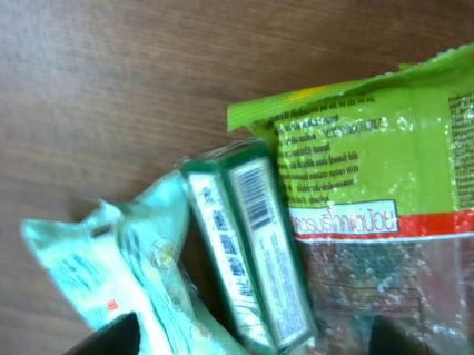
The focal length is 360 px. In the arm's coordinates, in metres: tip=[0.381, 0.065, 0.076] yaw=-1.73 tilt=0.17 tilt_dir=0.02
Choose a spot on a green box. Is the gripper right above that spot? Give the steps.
Green box: at (238, 205)
Where the gripper would land: (258, 251)
Offset right in the picture ≈ -0.007 m
Offset up in the picture ≈ 0.020 m
Picture right, in the arm's axes = (cos(yaw), sin(yaw)) = (cos(-1.73), sin(-1.73)) = (-0.159, -0.987)
Picture up, in the arm's axes = (-sin(yaw), cos(yaw)) = (0.987, -0.159)
Move = offset right * picture right + offset up * picture up = -0.007 * (-0.159, -0.987) + 0.020 * (0.987, -0.159) = (0.021, 0.004) m
New position = tip + move = (0.381, 0.065) + (0.021, 0.004) = (0.402, 0.069) m
Distance to move = sqrt(0.021^2 + 0.004^2) = 0.021 m
Lined up (within 0.02 m)? 0.021 >= 0.02, so no
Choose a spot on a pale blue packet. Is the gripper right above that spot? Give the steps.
Pale blue packet: at (107, 256)
Where the gripper would land: (258, 251)
Offset right in the picture ≈ -0.062 m
Offset up in the picture ≈ -0.003 m
Picture right, in the arm's axes = (cos(yaw), sin(yaw)) = (cos(-1.73), sin(-1.73)) = (-0.159, -0.987)
Picture up, in the arm's axes = (-sin(yaw), cos(yaw)) = (0.987, -0.159)
Move = offset right * picture right + offset up * picture up = -0.062 * (-0.159, -0.987) + (-0.003) * (0.987, -0.159) = (0.007, 0.062) m
New position = tip + move = (0.381, 0.065) + (0.007, 0.062) = (0.388, 0.127) m
Distance to move = sqrt(0.007^2 + 0.062^2) = 0.062 m
Lined up (within 0.02 m)? 0.062 >= 0.02, so no
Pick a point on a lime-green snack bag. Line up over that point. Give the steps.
Lime-green snack bag: at (443, 156)
Where the gripper would land: (258, 251)
Offset right in the picture ≈ 0.061 m
Offset up in the picture ≈ 0.042 m
Picture right, in the arm's axes = (cos(yaw), sin(yaw)) = (cos(-1.73), sin(-1.73)) = (-0.159, -0.987)
Picture up, in the arm's axes = (-sin(yaw), cos(yaw)) = (0.987, -0.159)
Move = offset right * picture right + offset up * picture up = 0.061 * (-0.159, -0.987) + 0.042 * (0.987, -0.159) = (0.032, -0.067) m
New position = tip + move = (0.381, 0.065) + (0.032, -0.067) = (0.413, -0.002) m
Distance to move = sqrt(0.032^2 + (-0.067)^2) = 0.074 m
Lined up to begin with (within 0.02 m)? 0.074 >= 0.02, so no
